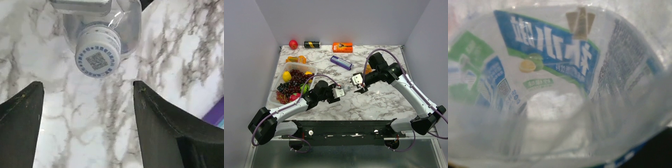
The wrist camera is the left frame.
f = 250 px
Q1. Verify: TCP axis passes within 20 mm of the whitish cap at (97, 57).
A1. yes

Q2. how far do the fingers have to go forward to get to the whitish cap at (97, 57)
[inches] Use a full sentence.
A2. The remaining forward travel before the fingers are even with the whitish cap at (97, 57) is 0.8 in.

